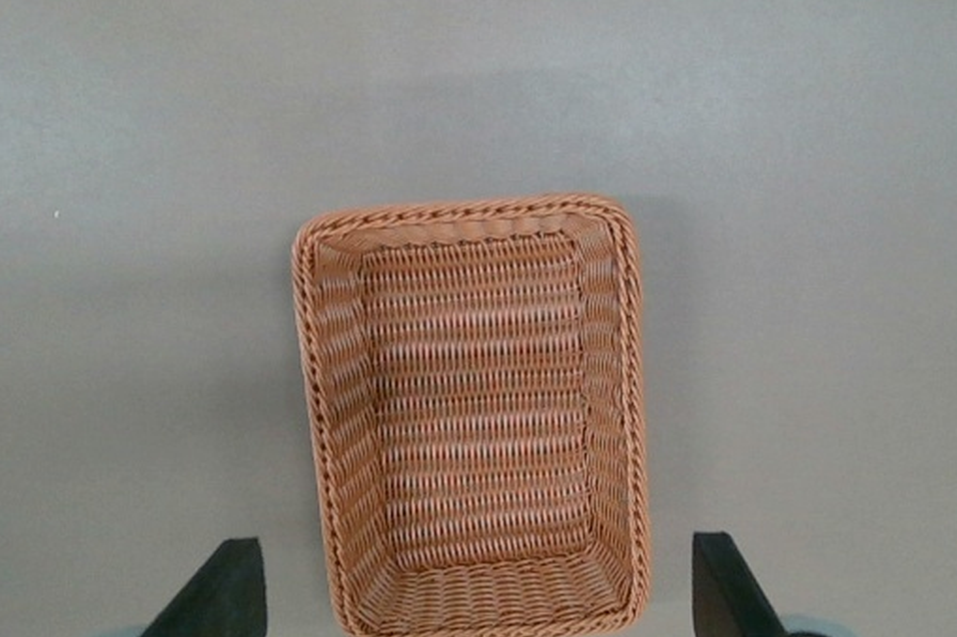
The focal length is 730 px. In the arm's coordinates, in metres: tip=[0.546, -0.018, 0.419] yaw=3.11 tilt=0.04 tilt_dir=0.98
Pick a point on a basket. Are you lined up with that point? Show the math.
Basket: at (470, 327)
Where the gripper would land: (518, 282)
Gap right in the image: about -0.038 m
Gap up in the image: about -0.035 m
Image right, in the arm's axes = (cos(yaw), sin(yaw)) = (cos(3.11), sin(3.11)) = (-1.000, 0.032)
Image up, in the arm's axes = (-sin(yaw), cos(yaw)) = (-0.032, -1.000)
Move = gap right * image right + gap up * image up = -0.038 * (-1.000, 0.032) + (-0.035) * (-0.032, -1.000) = (0.039, 0.034) m
Goal = tip + move = (0.546, -0.018) + (0.039, 0.034) = (0.585, 0.016) m
Length of the move = sqrt(0.039^2 + 0.034^2) = 0.052 m
Lined up (within 0.02 m)? 0.052 >= 0.02, so no
